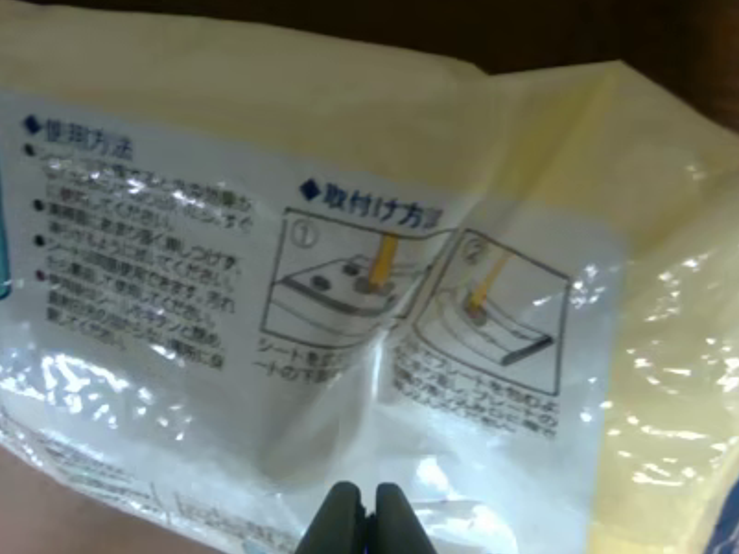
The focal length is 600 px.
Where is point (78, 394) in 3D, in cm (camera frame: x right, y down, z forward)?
(-6.2, 2.5, 12.6)

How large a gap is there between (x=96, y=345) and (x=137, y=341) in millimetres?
10

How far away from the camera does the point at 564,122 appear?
0.093 meters

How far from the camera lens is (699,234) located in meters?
0.087

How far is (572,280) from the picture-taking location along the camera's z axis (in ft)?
0.300

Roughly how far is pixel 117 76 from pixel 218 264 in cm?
3.6

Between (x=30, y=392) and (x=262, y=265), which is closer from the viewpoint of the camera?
(x=262, y=265)

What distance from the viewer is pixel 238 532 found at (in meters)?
0.133

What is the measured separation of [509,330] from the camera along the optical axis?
0.096 m

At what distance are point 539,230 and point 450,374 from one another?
1.12 inches

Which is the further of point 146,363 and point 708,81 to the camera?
point 146,363

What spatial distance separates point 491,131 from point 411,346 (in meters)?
0.038

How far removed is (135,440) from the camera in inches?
4.94

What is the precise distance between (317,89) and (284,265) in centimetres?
3.0

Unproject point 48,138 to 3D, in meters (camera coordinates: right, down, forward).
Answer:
(-0.056, -0.024, 0.104)

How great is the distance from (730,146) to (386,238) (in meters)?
0.055

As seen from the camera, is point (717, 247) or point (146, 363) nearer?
point (717, 247)

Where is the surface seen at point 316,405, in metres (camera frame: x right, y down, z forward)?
(-0.010, 0.025, 0.113)

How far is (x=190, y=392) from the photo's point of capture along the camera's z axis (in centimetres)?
11.9

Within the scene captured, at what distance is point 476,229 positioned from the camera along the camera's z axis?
9.5 cm

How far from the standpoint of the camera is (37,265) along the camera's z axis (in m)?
0.116
